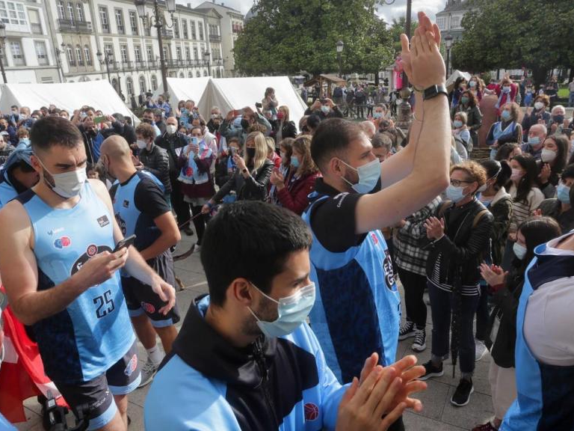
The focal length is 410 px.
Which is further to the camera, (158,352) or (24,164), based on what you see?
(158,352)

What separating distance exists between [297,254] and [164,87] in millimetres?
18925

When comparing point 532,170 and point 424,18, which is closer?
point 424,18

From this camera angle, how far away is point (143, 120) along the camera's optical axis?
978cm

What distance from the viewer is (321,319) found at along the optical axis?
2194 millimetres

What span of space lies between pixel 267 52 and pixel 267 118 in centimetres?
2533

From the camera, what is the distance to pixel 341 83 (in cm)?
2528

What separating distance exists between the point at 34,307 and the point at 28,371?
1208mm

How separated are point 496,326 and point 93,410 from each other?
10.6 ft

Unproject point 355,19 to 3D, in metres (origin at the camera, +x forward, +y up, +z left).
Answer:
(33.19, 15.64, -5.40)

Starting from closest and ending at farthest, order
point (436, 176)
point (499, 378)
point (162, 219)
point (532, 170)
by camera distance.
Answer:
point (436, 176), point (499, 378), point (162, 219), point (532, 170)

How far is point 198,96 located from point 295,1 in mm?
19827

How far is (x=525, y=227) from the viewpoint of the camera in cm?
283

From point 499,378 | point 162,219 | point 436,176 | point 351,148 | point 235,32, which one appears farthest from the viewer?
point 235,32

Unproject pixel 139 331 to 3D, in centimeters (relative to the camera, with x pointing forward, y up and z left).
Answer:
(376, -109, 139)

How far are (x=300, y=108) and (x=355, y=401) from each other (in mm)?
16161

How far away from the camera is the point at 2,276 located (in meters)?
1.99

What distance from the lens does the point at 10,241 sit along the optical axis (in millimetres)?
2004

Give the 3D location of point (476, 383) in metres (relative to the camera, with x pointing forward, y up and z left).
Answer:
(3.62, -1.44, -1.61)

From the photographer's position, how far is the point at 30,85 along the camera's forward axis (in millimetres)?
15415

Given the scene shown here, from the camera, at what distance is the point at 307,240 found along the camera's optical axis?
128 centimetres

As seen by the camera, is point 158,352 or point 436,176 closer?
point 436,176

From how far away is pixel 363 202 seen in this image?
66.9 inches
